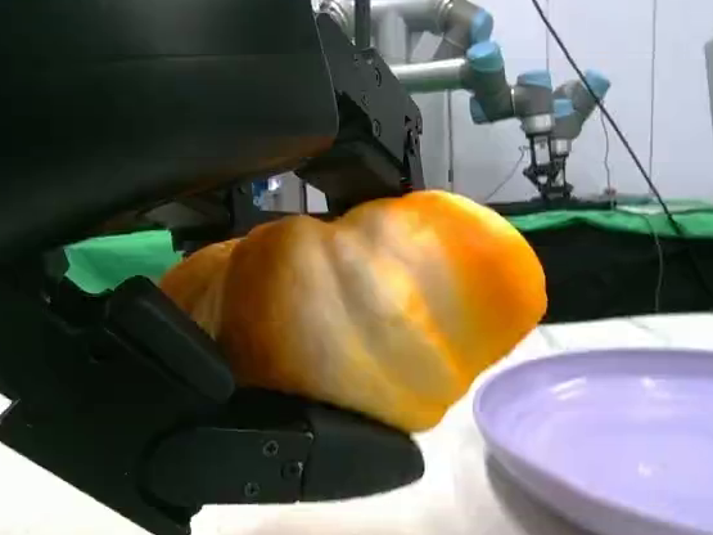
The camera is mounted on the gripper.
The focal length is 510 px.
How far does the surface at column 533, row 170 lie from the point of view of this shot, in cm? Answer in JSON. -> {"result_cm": 123.0}
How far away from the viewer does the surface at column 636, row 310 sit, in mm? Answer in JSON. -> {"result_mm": 771}
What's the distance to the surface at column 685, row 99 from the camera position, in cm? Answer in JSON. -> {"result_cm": 189.4}
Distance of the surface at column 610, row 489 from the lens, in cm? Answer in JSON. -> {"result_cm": 19.6}
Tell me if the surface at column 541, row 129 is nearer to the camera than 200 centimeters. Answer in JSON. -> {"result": true}
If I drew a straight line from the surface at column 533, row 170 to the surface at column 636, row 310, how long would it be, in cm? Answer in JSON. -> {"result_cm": 54.8}
